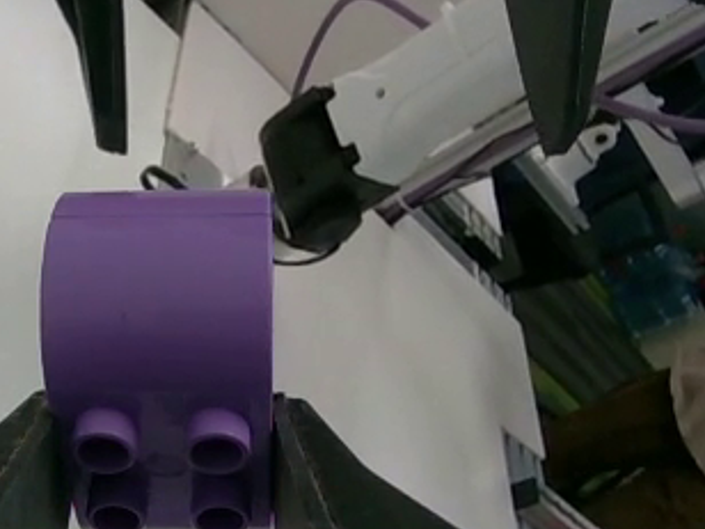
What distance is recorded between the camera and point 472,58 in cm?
52.3

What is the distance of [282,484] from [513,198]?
1.530 meters

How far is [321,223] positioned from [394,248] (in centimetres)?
41.1

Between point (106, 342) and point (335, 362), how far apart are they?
64.9cm

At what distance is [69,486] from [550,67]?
0.122 m

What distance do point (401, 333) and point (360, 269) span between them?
7.6 centimetres

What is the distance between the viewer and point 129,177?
64.2cm

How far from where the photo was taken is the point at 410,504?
3.85 inches

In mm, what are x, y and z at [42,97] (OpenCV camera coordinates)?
(-214, -116, 601)

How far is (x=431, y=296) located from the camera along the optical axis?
3.308ft

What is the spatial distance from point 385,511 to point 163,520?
0.054m

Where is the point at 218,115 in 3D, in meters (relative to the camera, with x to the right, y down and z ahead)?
(-0.119, -0.131, 0.789)

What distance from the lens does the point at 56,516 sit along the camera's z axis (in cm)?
12.6

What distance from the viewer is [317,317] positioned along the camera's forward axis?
0.773m

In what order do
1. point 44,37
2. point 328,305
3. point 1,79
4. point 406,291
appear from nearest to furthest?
point 1,79 → point 44,37 → point 328,305 → point 406,291

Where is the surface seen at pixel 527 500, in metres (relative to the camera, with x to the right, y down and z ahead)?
(0.175, 0.241, 0.941)

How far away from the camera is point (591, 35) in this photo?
17.8cm

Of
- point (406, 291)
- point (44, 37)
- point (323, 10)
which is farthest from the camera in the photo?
point (406, 291)

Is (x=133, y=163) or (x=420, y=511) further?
(x=133, y=163)

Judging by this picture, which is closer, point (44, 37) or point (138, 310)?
point (138, 310)

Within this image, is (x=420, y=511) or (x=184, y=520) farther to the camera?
(x=184, y=520)

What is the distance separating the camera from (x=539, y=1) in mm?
191

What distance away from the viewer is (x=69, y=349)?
119 millimetres
